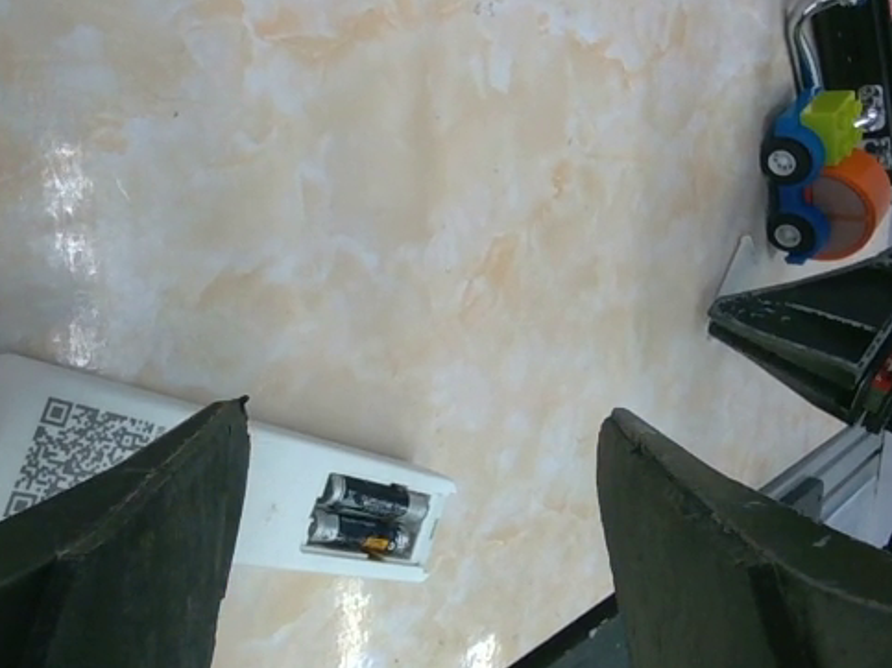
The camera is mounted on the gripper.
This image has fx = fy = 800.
Does reaching the remote seen at (289, 495) mean moving the hand left or right?
[a] left
[b] right
[a] left

How far forward is the remote seen at (289, 495), measured from the fingertips along where the gripper points, in cm?
2.0cm

